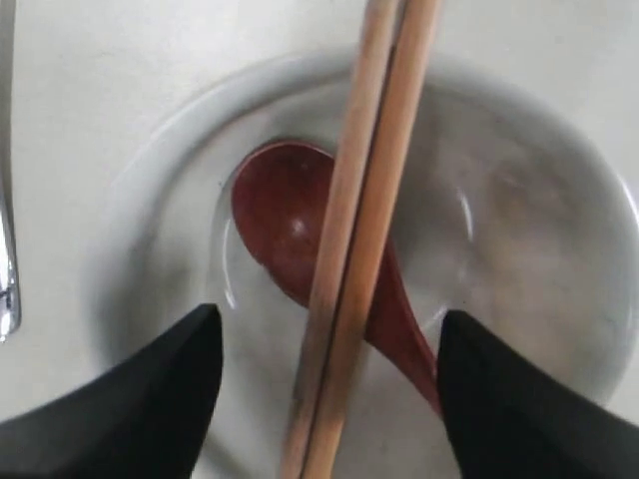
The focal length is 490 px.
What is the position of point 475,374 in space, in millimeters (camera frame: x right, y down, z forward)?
(30, 30, 96)

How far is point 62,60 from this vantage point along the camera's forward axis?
144mm

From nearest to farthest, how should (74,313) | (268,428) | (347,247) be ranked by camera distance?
(347,247) → (268,428) → (74,313)

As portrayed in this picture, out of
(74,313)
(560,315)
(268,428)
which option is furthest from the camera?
(74,313)

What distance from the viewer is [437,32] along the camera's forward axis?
0.140 m

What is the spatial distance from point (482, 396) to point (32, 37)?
150mm

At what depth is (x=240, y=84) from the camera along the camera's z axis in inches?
3.81

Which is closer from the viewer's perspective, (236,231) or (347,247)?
(347,247)

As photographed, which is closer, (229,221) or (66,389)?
(229,221)

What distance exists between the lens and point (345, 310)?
0.106 metres

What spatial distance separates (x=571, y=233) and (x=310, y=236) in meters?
0.065

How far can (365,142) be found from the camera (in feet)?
0.307

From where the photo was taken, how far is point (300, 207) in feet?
0.442

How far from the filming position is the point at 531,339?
0.140m

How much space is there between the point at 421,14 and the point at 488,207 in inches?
2.94

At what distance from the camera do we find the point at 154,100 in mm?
148

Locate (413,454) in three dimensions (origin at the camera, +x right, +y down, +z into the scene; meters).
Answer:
(0.029, 0.071, 0.151)

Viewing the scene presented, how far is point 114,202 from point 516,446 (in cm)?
8.8

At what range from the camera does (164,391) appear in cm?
8.1

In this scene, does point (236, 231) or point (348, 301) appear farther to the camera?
point (236, 231)

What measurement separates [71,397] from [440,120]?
10.9 cm

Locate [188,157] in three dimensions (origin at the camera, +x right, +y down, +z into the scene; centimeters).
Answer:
(-2.9, -1.4, 11.0)
